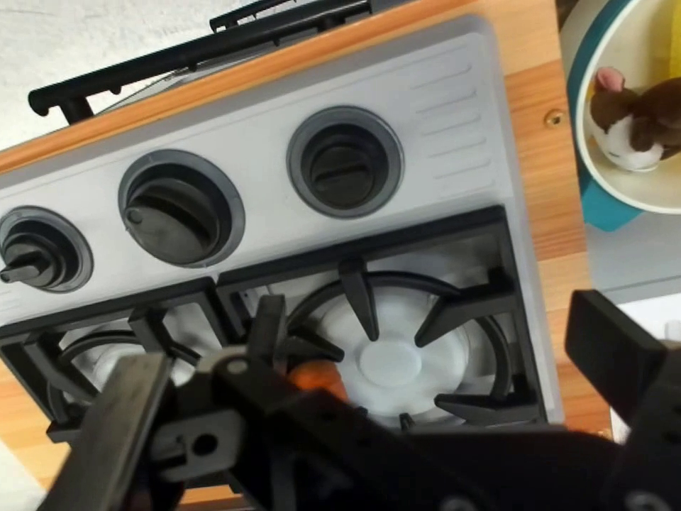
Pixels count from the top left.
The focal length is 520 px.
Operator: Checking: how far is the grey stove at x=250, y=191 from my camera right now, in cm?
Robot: 23.0
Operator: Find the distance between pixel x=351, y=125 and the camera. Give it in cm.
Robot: 20.7
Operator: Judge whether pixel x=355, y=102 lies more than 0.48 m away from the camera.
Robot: no
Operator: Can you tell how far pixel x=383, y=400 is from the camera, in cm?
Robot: 27.5
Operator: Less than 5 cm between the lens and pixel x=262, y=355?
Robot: no
